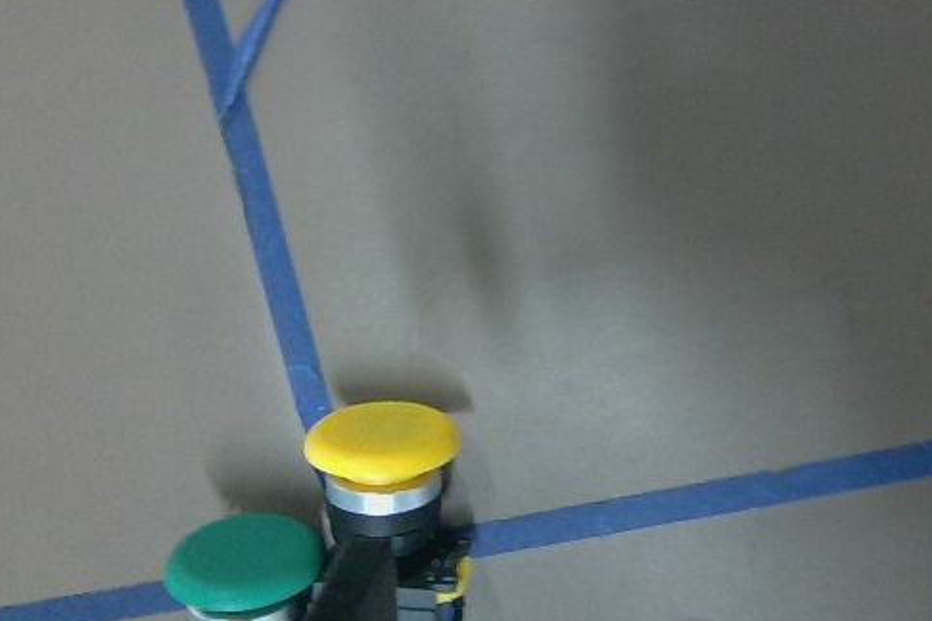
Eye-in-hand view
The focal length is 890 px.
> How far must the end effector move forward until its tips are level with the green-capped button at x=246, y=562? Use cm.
7 cm
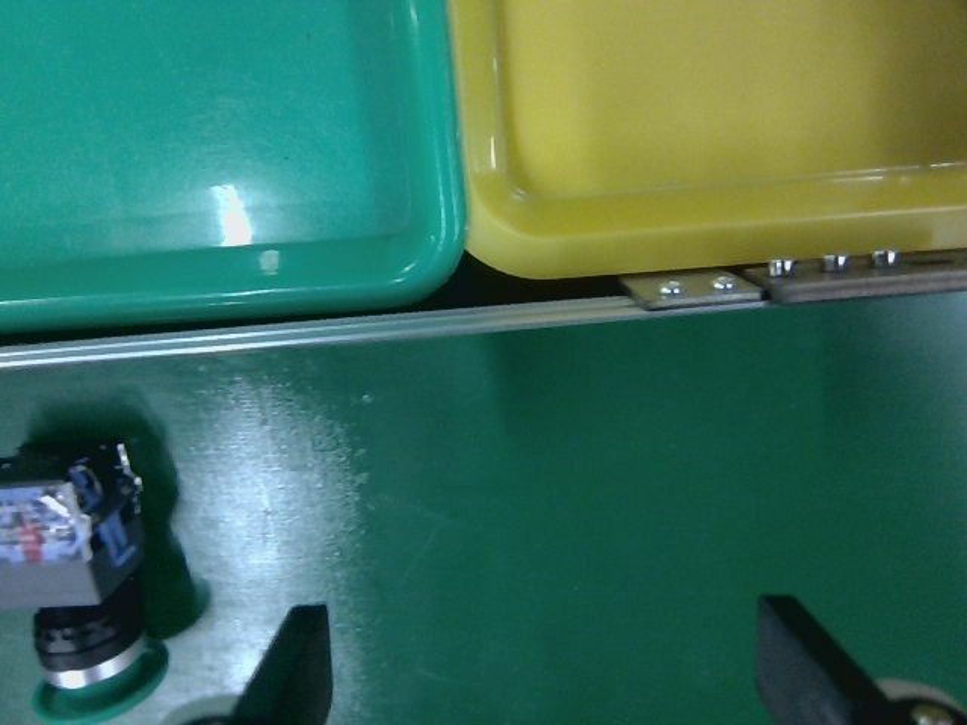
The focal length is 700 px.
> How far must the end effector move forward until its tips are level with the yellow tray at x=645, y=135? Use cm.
10 cm
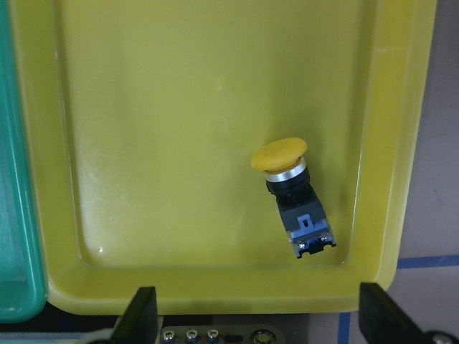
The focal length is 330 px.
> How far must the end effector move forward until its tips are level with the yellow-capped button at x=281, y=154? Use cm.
6 cm
